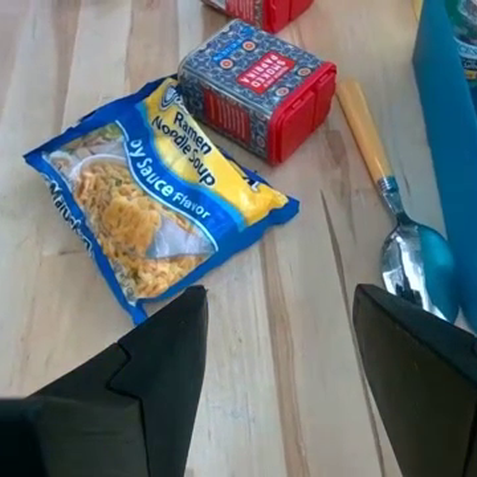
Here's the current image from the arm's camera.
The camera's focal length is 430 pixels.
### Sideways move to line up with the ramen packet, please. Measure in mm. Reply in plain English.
About 65 millimeters left.

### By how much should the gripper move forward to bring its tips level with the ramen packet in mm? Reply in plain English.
It's 138 millimeters.

